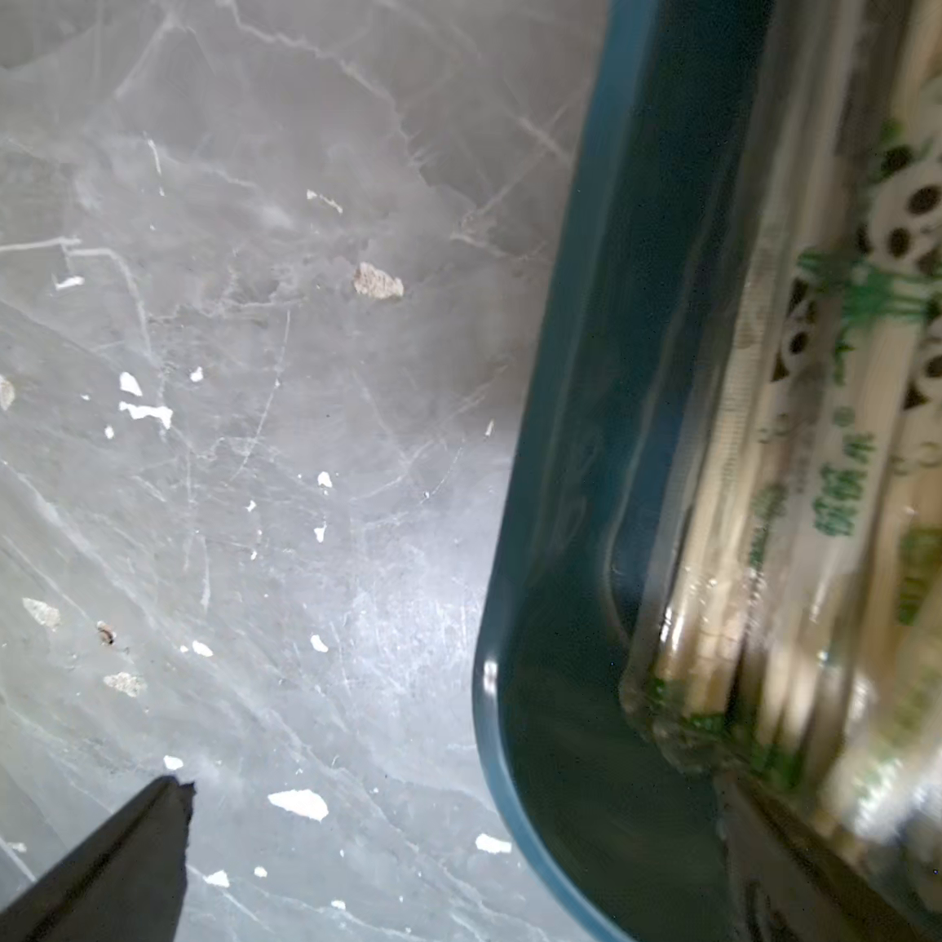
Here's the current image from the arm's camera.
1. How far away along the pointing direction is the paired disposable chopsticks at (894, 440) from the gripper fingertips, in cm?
2.6 centimetres
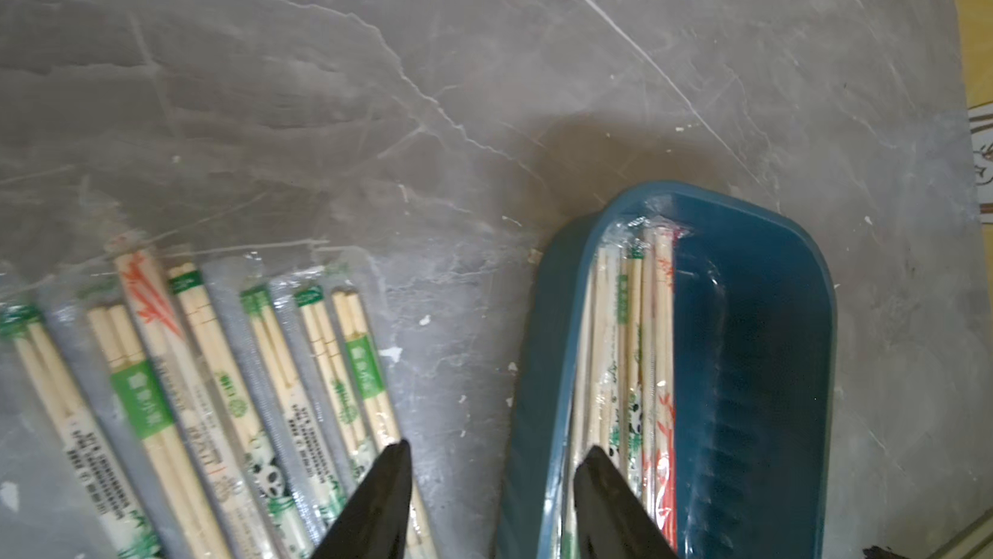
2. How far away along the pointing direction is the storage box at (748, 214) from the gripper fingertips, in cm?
11.8 centimetres
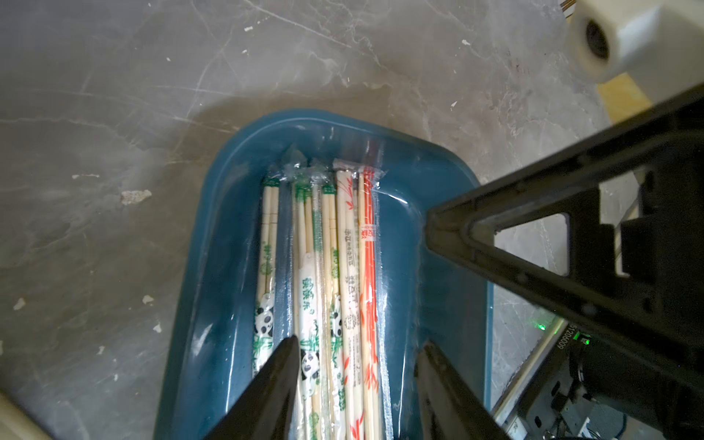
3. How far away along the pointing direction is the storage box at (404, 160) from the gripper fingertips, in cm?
10.0 centimetres
